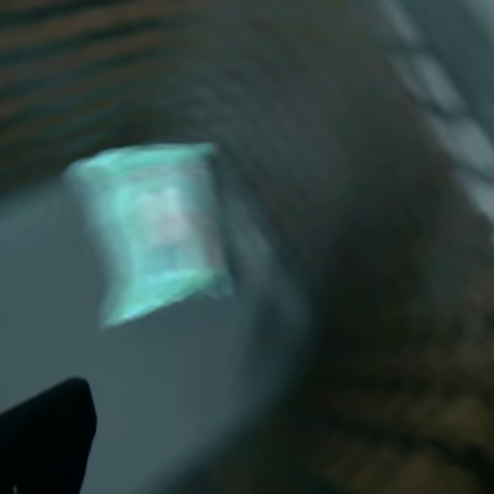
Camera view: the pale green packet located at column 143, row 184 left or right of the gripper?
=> left
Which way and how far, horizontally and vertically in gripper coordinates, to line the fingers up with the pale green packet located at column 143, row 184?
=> 4.7 in to the left and 1.3 in down
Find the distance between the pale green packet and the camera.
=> 13.1 in
